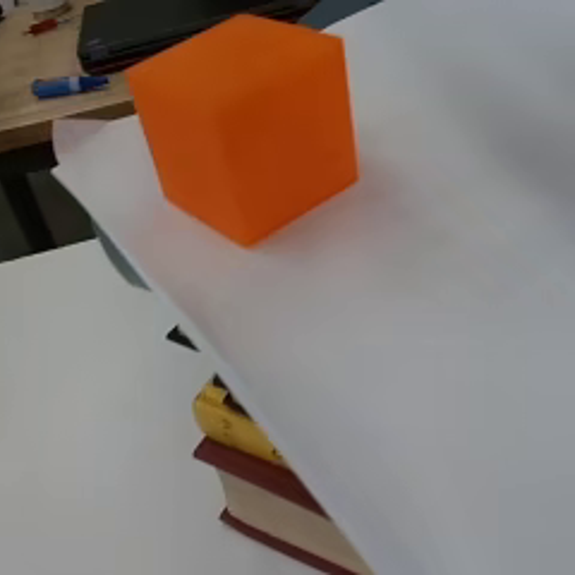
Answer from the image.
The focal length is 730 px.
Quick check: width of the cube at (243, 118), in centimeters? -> Roughly 5 centimeters.
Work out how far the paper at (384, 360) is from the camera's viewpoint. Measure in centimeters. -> Roughly 15 centimeters.
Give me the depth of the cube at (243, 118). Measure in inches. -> Roughly 7 inches.
